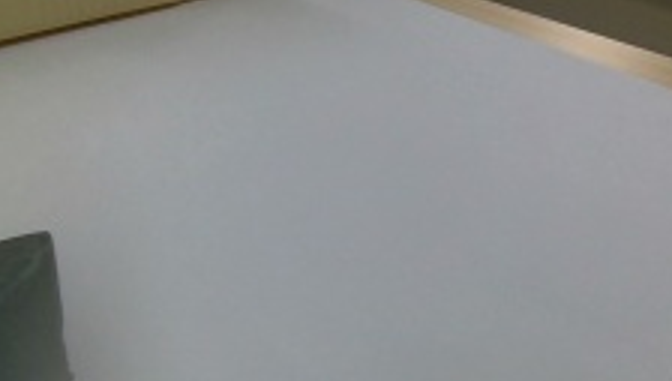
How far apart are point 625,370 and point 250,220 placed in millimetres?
160

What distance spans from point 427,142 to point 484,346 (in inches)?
5.61

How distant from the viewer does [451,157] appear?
0.336 metres

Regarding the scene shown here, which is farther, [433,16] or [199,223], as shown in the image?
[433,16]

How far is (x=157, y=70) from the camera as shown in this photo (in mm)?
418

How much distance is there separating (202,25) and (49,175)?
204 millimetres

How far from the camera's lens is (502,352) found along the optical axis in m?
0.229

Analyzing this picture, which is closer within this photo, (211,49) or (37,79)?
(37,79)

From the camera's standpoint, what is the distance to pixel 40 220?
0.939 feet

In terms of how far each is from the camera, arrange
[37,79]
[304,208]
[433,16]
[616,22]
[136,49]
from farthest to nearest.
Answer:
[616,22], [433,16], [136,49], [37,79], [304,208]

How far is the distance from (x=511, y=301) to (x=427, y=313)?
1.32 inches

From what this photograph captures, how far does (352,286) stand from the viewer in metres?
0.255

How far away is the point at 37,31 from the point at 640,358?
42.4 cm

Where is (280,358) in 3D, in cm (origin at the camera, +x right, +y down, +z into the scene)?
(-1.9, 5.9, 22.5)

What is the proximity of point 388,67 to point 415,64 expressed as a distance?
18mm

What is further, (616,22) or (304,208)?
(616,22)

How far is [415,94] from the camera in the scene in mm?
395

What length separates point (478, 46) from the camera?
459mm

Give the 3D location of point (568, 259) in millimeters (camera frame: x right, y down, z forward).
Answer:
(96, 29, 272)

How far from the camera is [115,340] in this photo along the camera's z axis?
0.751 ft

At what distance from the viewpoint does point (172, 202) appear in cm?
30.0

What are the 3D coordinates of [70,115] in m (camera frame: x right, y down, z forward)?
(-0.151, -0.042, 0.366)

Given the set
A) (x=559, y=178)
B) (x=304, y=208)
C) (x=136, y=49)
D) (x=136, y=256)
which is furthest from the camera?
(x=136, y=49)
